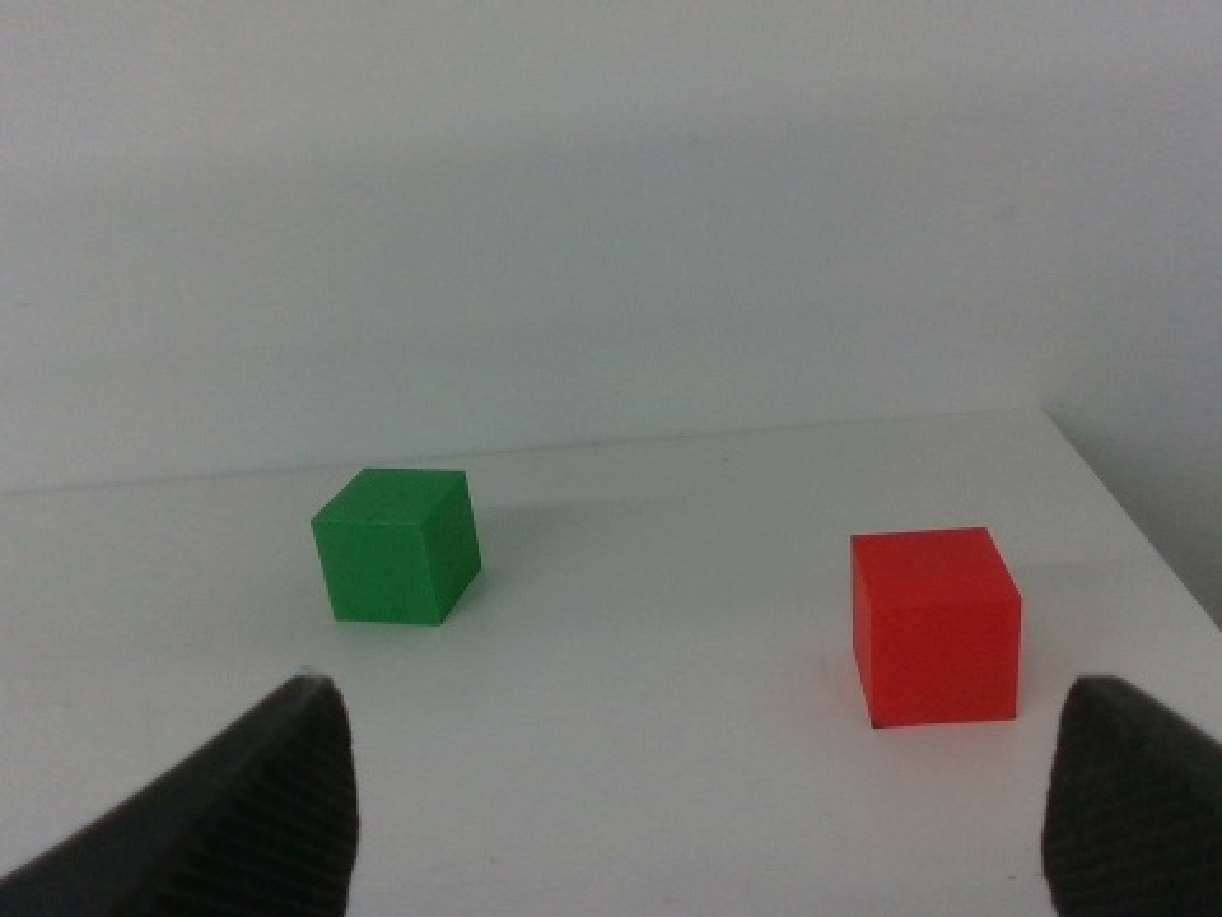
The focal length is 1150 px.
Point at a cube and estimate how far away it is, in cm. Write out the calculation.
Position in the image: (935, 594)
Opposite edges: (931, 530), (943, 721)
Span in pixels = sqrt((943 - 931)^2 + (721 - 530)^2) = 191 px
Real span: about 6.6 cm
Depth = focal length * real span / span in pixels = 1150 * 6.6 / 191 = 39.7 cm
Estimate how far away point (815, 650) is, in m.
0.448
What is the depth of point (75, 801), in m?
0.409
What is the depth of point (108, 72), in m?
0.556
